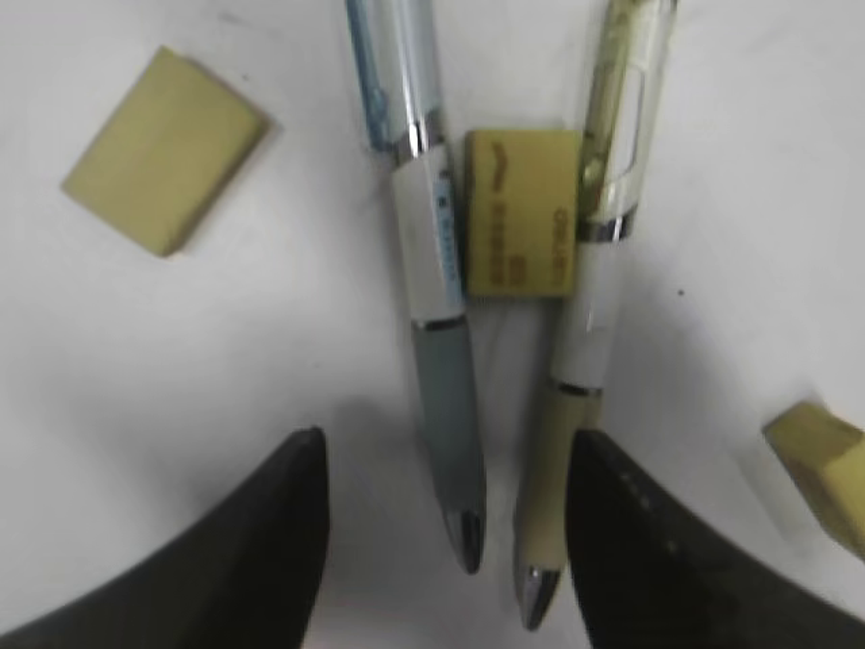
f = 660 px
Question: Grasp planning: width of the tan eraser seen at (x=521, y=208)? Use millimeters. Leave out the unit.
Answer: 23

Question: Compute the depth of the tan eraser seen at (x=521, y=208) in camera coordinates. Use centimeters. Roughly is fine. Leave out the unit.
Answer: 14

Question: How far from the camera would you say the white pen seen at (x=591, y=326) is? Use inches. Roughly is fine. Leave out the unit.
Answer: 6

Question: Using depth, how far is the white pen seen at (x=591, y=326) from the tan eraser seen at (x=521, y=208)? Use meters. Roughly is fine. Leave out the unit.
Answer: 0.03

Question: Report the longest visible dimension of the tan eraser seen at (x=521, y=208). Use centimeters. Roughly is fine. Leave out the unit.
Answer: 3

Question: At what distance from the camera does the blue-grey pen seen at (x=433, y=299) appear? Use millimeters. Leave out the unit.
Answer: 137

